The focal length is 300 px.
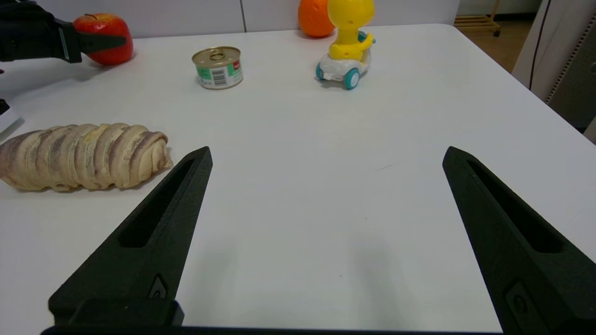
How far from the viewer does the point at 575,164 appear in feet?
0.942

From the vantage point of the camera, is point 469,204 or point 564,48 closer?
point 469,204

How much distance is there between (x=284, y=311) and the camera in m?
0.196

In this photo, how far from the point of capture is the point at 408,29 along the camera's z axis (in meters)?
0.581

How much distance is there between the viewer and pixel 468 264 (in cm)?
21.5

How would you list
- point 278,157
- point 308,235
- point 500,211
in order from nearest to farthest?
1. point 500,211
2. point 308,235
3. point 278,157

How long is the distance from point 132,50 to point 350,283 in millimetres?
514

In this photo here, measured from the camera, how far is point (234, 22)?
58.0 centimetres

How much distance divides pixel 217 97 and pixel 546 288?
388mm

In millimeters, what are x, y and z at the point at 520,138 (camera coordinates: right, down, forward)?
(238, -33, 319)

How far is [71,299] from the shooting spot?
0.065 metres

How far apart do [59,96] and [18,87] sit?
0.079 metres

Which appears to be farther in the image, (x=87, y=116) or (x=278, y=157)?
(x=87, y=116)

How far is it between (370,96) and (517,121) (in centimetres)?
16.9

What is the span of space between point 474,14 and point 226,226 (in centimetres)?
314.0

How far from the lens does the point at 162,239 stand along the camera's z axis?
83 millimetres

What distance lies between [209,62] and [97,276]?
37.5 centimetres

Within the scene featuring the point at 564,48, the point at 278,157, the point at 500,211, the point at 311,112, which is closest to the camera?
the point at 500,211

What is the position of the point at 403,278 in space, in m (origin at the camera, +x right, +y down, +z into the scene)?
(0.074, 0.076, 0.209)

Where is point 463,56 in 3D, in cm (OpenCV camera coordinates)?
(26.3, -17.9, 47.4)

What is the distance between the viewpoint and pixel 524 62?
4.072 ft

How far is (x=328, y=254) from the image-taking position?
225 millimetres

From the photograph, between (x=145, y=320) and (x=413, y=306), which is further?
(x=413, y=306)
